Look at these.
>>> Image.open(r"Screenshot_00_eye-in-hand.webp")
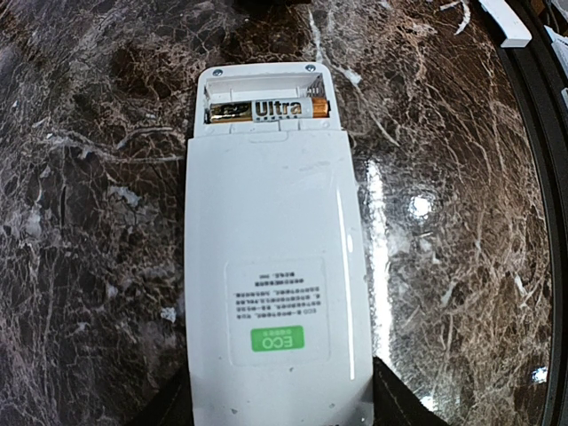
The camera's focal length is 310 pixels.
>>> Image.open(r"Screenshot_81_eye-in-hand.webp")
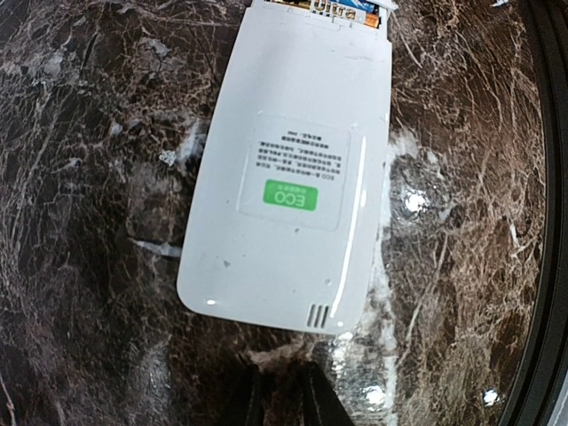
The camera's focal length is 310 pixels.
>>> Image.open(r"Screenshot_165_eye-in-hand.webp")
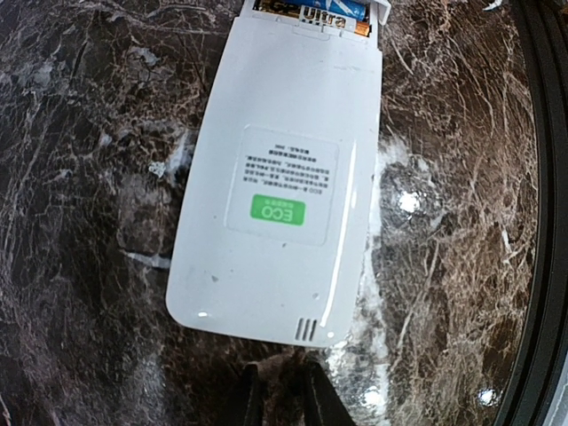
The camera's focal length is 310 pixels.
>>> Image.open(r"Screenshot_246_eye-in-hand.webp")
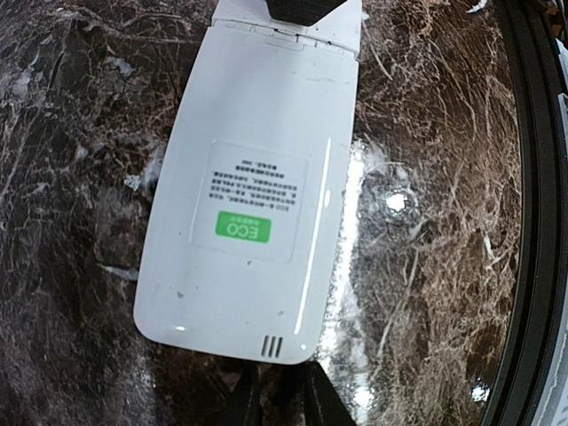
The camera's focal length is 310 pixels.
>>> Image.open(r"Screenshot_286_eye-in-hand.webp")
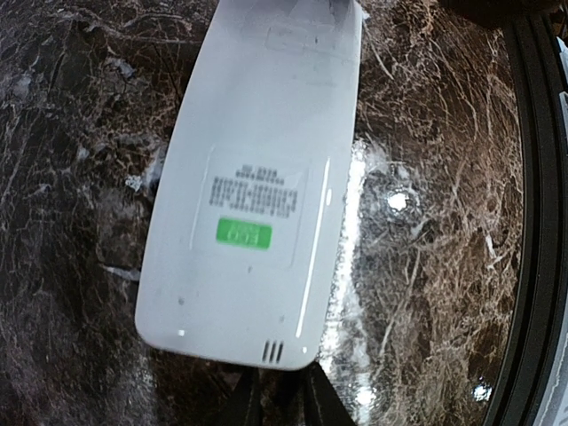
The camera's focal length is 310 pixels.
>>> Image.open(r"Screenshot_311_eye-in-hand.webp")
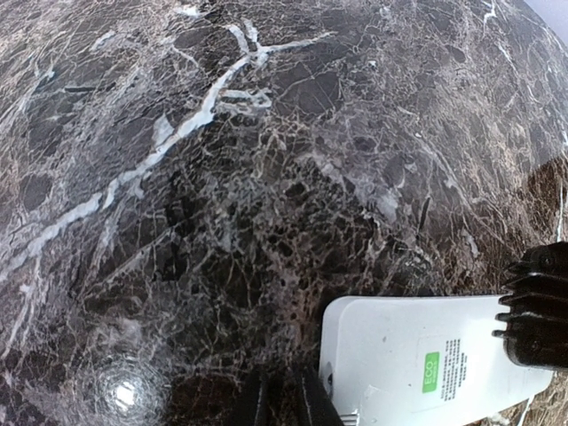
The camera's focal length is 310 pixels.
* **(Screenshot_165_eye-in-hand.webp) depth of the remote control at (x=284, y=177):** 0.085 m
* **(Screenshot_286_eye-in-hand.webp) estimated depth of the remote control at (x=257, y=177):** 0.084 m
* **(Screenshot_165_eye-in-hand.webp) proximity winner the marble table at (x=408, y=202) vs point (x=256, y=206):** point (x=256, y=206)
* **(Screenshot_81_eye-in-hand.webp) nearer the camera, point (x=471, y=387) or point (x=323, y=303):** point (x=323, y=303)
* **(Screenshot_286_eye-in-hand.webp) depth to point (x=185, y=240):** 0.080 m
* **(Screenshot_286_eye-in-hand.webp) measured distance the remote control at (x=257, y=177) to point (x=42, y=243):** 0.084 m
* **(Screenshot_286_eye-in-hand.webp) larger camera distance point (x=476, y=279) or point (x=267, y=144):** point (x=476, y=279)
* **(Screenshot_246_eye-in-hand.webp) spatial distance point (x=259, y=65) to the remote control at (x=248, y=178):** 0.038 m
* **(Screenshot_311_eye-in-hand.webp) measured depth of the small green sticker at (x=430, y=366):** 0.089 m
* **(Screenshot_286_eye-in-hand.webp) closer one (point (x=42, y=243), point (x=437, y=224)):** point (x=42, y=243)
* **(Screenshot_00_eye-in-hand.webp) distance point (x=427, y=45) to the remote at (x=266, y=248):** 0.137 m
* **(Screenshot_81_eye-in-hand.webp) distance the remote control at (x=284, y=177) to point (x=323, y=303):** 0.037 m
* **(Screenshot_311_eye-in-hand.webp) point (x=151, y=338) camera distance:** 0.093 m
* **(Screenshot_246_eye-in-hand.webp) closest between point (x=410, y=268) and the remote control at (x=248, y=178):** the remote control at (x=248, y=178)
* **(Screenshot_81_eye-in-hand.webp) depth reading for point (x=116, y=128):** 0.098 m
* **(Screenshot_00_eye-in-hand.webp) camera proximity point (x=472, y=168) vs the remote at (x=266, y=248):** the remote at (x=266, y=248)
